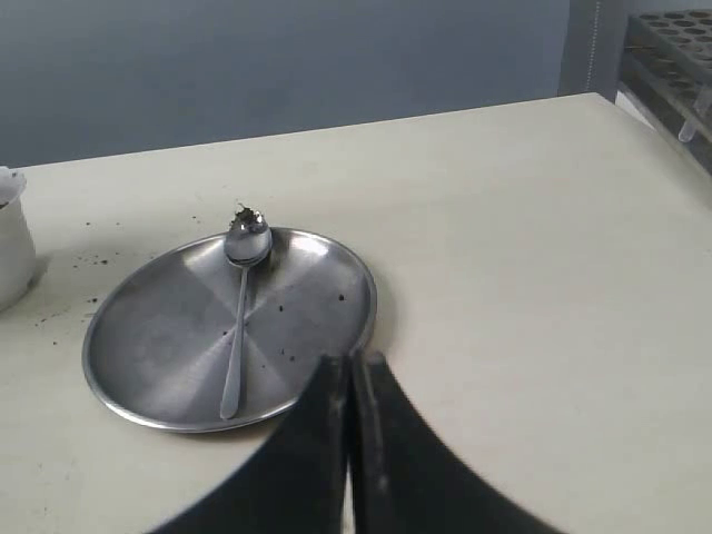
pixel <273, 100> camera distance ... 881 millimeters
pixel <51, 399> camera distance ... 372 millimeters
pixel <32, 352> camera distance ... 412 millimeters
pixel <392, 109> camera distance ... 913 millimeters
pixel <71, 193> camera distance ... 621 millimeters
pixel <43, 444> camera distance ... 342 millimeters
